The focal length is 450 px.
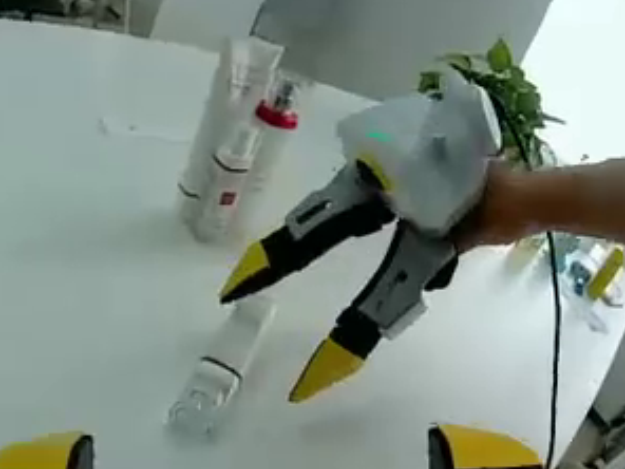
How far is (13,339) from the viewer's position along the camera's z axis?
226mm

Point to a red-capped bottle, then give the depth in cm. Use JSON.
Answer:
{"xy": [269, 151], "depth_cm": 39.3}

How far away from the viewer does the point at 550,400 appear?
0.447 m

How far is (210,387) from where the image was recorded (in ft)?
0.826

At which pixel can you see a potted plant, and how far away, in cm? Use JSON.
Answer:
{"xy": [501, 68], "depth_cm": 106.6}

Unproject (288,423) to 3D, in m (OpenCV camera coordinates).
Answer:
(-0.014, 0.126, 0.279)

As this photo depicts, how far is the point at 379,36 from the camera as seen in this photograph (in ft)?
9.456

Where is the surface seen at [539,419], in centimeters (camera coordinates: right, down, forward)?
(24.9, 19.5, 40.7)

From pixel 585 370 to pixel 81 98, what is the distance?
839 mm

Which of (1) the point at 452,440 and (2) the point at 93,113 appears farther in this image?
(2) the point at 93,113

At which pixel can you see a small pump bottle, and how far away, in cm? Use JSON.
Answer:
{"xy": [220, 197], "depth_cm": 38.0}

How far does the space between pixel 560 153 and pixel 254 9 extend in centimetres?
212.3

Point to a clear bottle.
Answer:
(216,370)

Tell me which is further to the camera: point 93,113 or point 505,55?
point 505,55

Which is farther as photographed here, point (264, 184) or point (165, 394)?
point (264, 184)

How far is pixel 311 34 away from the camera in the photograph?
3243 mm

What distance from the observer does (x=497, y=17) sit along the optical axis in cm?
232.0

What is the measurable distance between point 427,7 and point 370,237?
2622 mm

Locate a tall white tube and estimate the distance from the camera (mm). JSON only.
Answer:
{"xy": [239, 98], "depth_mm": 362}

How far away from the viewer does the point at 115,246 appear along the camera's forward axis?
1.122ft

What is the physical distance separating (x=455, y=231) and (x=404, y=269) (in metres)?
0.041

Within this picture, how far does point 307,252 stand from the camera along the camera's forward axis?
29.6 centimetres
